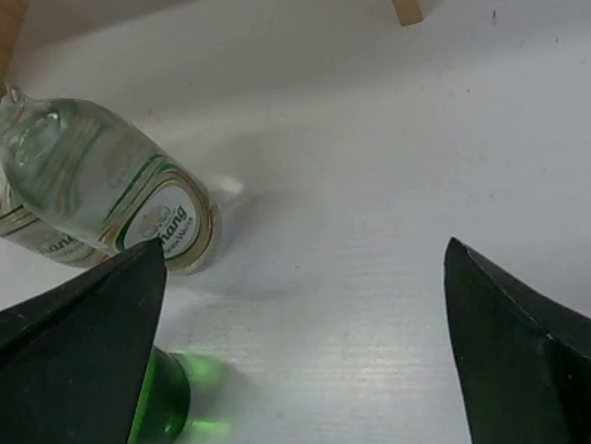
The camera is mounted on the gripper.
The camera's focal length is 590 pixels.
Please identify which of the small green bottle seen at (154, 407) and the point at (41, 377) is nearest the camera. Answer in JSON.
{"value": "point at (41, 377)"}
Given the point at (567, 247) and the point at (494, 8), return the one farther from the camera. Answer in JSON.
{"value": "point at (494, 8)"}
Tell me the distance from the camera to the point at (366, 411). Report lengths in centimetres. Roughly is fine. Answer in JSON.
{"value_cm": 30}
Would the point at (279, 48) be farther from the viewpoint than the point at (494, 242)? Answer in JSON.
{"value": true}
